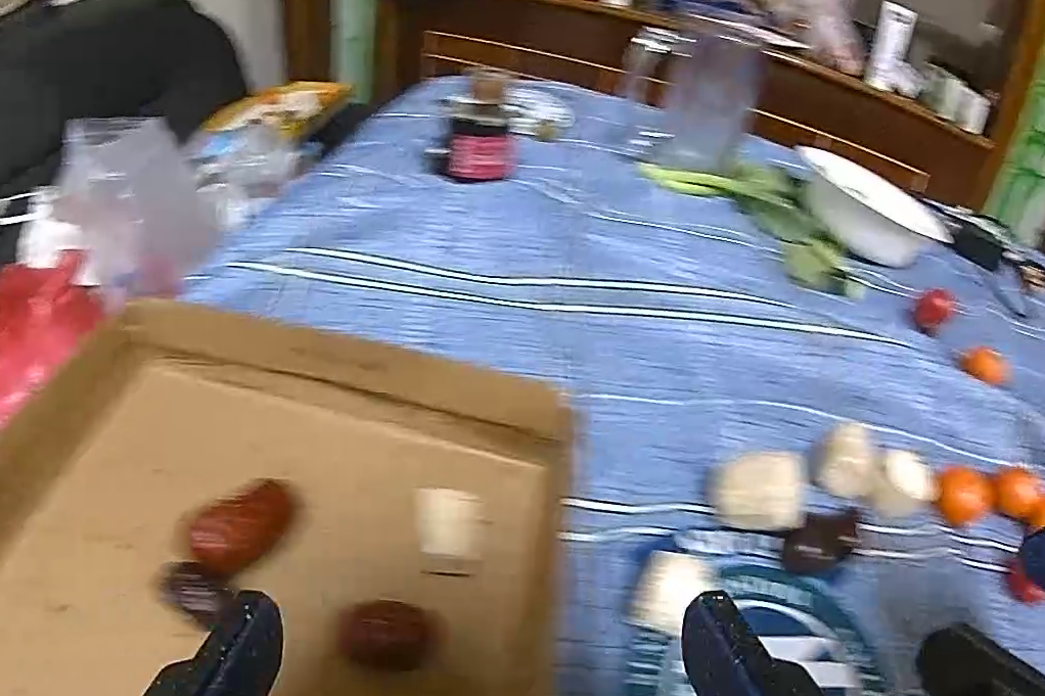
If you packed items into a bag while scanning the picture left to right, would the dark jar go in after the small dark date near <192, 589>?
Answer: yes
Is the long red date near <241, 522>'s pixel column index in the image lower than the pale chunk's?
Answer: yes
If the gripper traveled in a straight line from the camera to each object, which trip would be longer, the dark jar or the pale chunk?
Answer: the dark jar
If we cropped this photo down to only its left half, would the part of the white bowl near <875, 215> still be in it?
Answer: no
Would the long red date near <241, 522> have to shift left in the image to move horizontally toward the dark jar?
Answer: no
